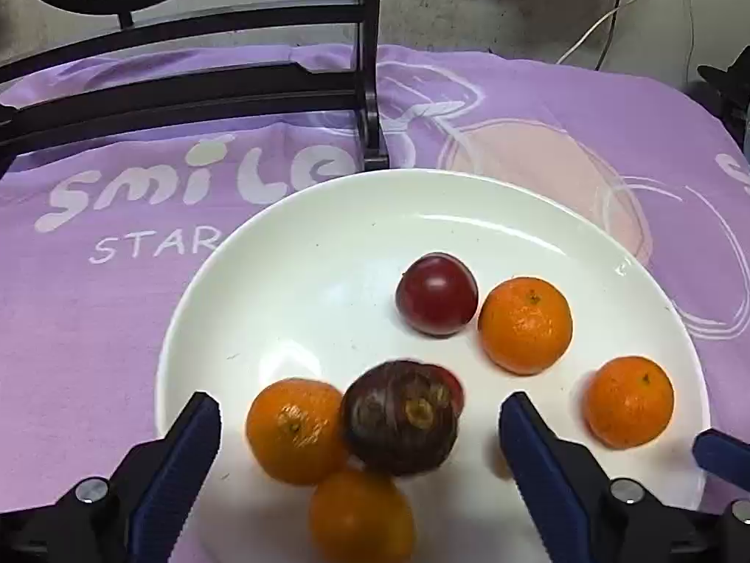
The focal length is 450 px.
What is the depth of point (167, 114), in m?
0.304
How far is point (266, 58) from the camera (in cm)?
41.0
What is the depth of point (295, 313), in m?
0.224
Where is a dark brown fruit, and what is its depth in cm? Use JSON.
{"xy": [401, 417], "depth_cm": 14.3}
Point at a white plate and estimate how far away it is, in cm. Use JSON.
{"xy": [290, 242], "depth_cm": 23.7}
